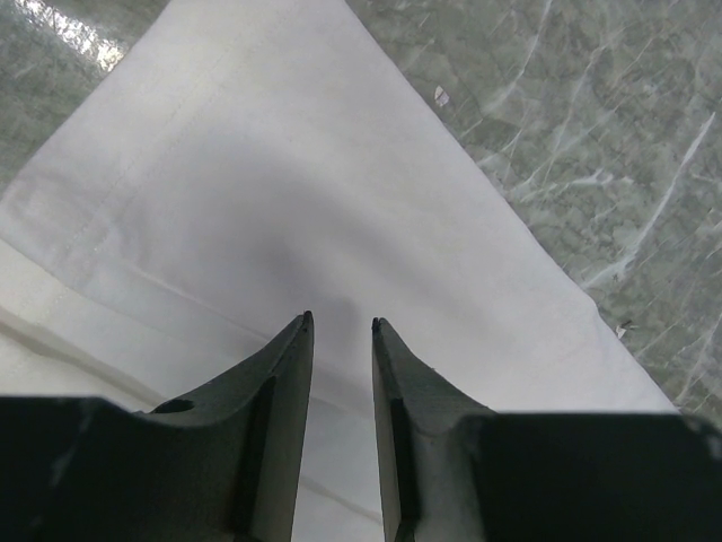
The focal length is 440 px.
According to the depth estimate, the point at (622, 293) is 24.5 cm from the camera.
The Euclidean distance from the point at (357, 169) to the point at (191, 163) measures 5.9 cm.
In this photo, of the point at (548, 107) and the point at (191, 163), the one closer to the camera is the point at (191, 163).
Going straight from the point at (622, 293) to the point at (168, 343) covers 23.3 cm.
